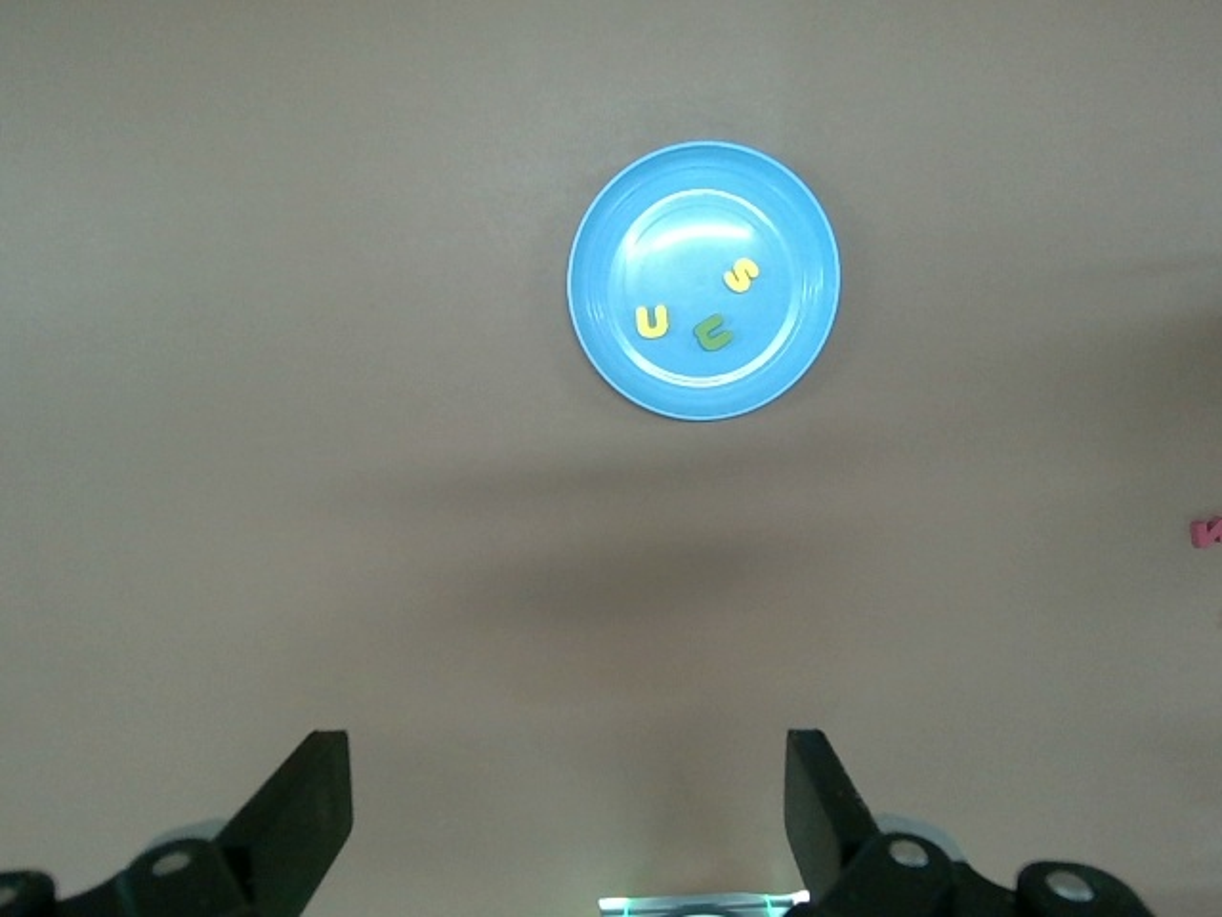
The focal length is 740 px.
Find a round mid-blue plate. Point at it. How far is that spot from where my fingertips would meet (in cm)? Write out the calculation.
Where the fingertips would meet: at (570, 746), depth ≈ 16.4 cm
Round mid-blue plate: at (707, 258), depth ≈ 55.0 cm
Forward = object depth - fingertip depth = 55.0 - 16.4 = 38.6 cm
Right of the fingertips ≈ 7.8 cm
Down from the fingertips ≈ -21.7 cm
Total distance = √(forward² + right² + down²) = √(38.6² + 7.8² + (-21.7)²) = 45.0 cm
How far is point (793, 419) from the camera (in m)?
0.581
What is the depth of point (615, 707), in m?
0.638
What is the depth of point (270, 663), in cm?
63.4
